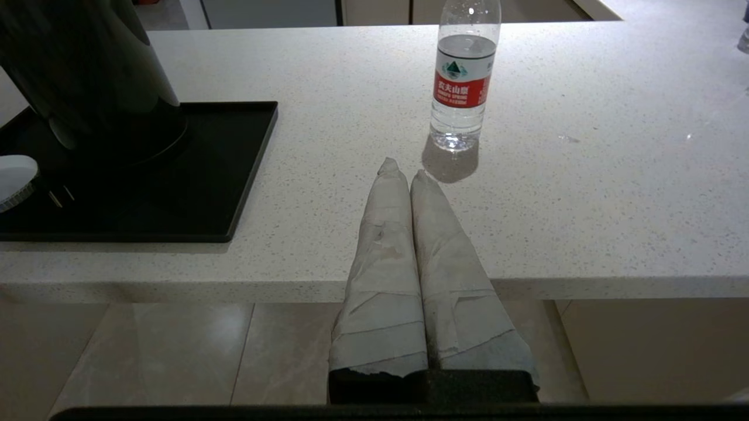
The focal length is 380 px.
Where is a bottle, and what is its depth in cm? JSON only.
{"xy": [471, 16], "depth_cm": 35.8}
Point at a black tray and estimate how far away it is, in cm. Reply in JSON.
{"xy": [167, 200], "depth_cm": 40.9}
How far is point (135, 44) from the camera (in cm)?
39.6
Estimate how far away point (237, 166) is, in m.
0.445
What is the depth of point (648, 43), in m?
0.650
